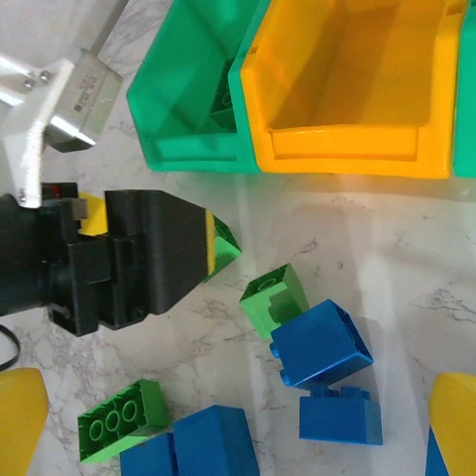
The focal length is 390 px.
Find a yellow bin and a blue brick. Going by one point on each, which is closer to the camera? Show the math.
Yellow bin: at (349, 79), depth ≈ 29.4 cm
Blue brick: at (320, 349), depth ≈ 19.6 cm
Depths: 19.6 < 29.4
Answer: blue brick
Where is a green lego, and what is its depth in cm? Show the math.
Position in the image: (133, 416)
Edge pixels: (79, 447), (162, 397)
Size in pixels = sqrt((162 - 79)^2 + (447 - 397)^2) = 97 px
True size ≈ 6.7 cm
Depth = focal length * true size / size in pixels = 390 * 6.7 / 97 = 26.9 cm
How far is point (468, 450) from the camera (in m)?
0.08
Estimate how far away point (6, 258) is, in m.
0.16
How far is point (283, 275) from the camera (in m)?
0.24
